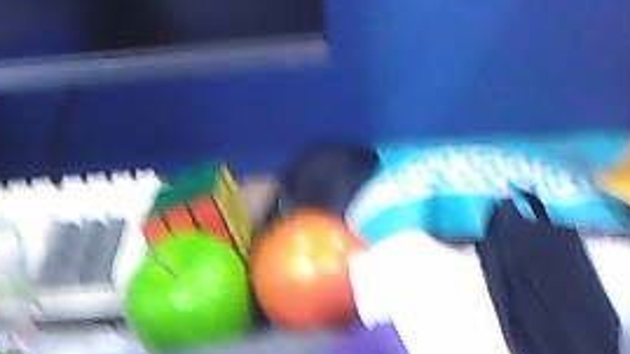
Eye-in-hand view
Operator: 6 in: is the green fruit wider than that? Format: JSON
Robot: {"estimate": false}
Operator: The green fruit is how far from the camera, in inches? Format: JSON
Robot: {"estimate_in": 25.7}
